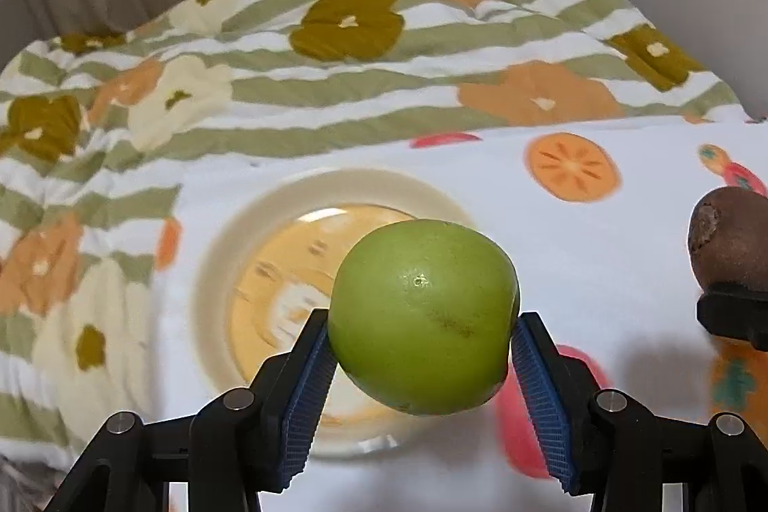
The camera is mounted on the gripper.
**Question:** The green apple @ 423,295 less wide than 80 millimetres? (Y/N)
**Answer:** Y

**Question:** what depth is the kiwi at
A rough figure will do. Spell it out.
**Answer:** one hundred ten millimetres

